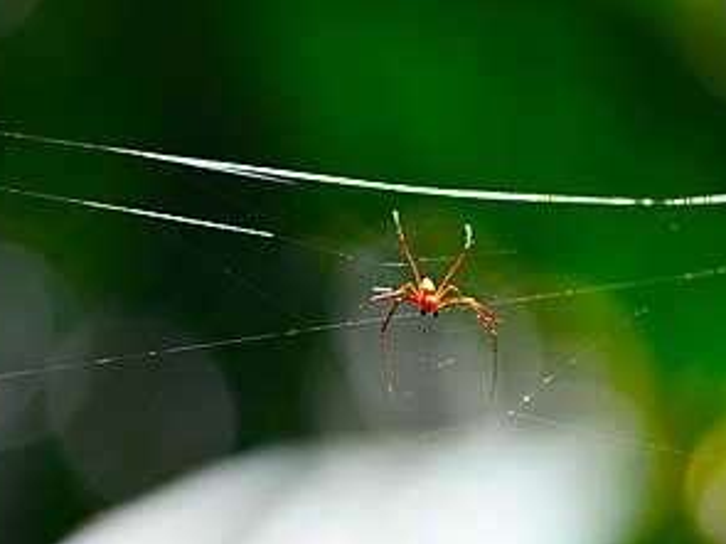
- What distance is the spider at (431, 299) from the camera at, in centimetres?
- 16.2 centimetres.
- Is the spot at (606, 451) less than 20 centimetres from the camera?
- Yes.
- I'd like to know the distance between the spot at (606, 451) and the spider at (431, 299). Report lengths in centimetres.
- 3.9 centimetres.
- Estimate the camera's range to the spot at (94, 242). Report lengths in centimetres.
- 14.1 centimetres.
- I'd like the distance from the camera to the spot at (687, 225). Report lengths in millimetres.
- 125 millimetres.
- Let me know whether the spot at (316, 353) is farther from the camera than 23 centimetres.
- No.
